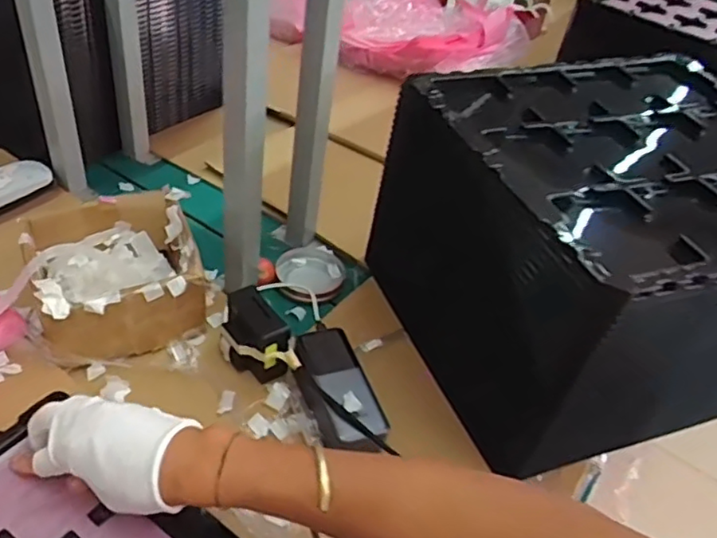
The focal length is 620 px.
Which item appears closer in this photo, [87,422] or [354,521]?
[354,521]

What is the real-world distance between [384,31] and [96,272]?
3.088 feet

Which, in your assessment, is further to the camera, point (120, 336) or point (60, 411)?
point (120, 336)

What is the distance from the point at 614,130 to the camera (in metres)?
0.645

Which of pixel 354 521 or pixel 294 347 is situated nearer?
pixel 354 521

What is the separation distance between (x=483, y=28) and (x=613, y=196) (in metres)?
0.879

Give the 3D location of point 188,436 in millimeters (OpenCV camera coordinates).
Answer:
(-119, 117, 425)

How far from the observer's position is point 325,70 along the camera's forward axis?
2.230 feet

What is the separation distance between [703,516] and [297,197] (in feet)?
4.359

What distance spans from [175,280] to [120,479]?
25.0 centimetres

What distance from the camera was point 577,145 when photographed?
0.605 meters

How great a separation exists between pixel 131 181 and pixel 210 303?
30.8cm

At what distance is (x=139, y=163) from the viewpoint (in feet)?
3.133

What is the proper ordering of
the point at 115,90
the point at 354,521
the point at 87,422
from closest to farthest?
the point at 354,521 < the point at 87,422 < the point at 115,90

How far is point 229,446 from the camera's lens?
41.1 centimetres

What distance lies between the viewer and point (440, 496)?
14.54 inches

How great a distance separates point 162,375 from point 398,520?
0.341m

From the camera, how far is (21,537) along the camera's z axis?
43.3 centimetres

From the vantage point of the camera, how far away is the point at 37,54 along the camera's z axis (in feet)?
2.418

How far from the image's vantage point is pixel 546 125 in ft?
1.986

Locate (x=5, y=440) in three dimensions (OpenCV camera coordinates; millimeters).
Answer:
(-282, 137, 472)

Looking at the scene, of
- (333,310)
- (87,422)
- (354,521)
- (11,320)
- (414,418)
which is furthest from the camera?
(333,310)

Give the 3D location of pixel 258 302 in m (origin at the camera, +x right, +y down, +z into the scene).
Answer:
(-0.104, 0.035, 0.636)
